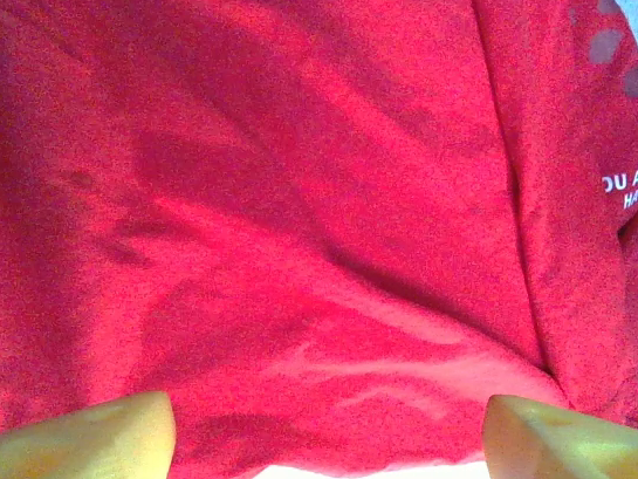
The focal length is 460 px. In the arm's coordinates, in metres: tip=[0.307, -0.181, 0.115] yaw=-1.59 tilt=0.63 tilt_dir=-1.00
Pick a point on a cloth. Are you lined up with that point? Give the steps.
Cloth: at (335, 210)
Going straight down, the gripper lands at: (195, 307)
Error right in the picture: about 0.063 m
Error up in the picture: about 0.036 m
Picture right, in the arm's axes = (cos(yaw), sin(yaw)) = (cos(-1.59), sin(-1.59)) = (-0.019, -1.000)
Picture up, in the arm's axes = (-sin(yaw), cos(yaw)) = (1.000, -0.019)
Move = error right * picture right + error up * picture up = 0.063 * (-0.019, -1.000) + 0.036 * (1.000, -0.019) = (0.035, -0.064) m
New position = tip + move = (0.307, -0.181) + (0.035, -0.064) = (0.342, -0.245) m
Length of the move = sqrt(0.035^2 + (-0.064)^2) = 0.073 m
Lined up (within 0.02 m)? 0.073 >= 0.02, so no
